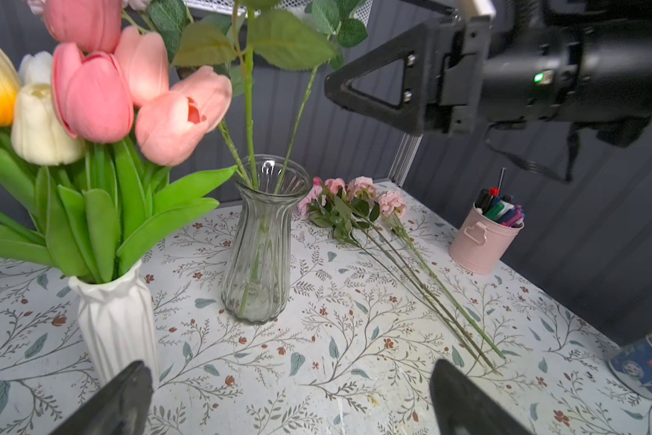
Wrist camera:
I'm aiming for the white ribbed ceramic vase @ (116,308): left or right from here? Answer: left
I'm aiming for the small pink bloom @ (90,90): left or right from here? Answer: left
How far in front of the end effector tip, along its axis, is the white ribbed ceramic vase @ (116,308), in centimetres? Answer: 11.3 centimetres
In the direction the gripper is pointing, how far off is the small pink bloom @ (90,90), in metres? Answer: 0.087 metres
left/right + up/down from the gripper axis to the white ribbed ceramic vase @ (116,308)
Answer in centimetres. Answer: left by 14.0 centimetres / down by 8.4 centimetres
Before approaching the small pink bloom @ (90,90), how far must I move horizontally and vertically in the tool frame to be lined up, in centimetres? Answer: left by 9.6 centimetres / up by 7.4 centimetres
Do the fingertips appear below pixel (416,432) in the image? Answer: no
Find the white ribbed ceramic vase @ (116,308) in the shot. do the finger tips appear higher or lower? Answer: lower
